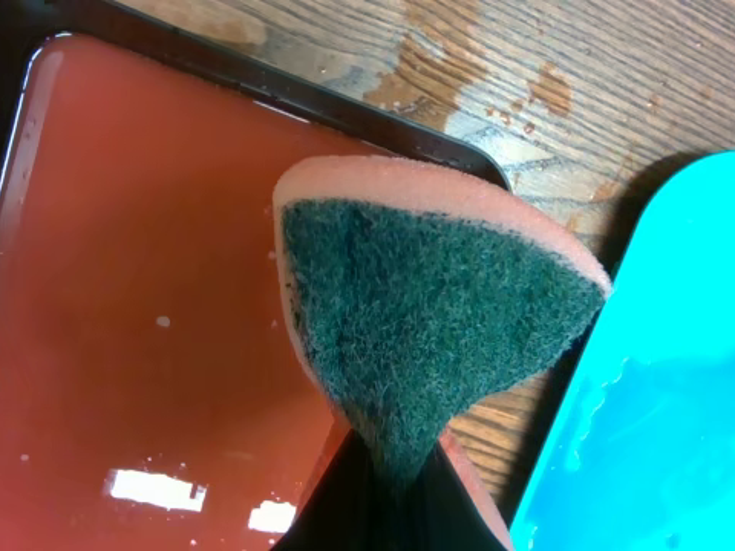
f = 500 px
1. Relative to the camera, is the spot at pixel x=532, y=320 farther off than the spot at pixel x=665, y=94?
No.
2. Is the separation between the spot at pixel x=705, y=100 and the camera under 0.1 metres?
No.
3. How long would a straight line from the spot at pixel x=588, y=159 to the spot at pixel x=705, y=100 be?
0.06 metres.
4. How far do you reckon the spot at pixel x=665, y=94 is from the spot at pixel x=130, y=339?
0.25 metres.
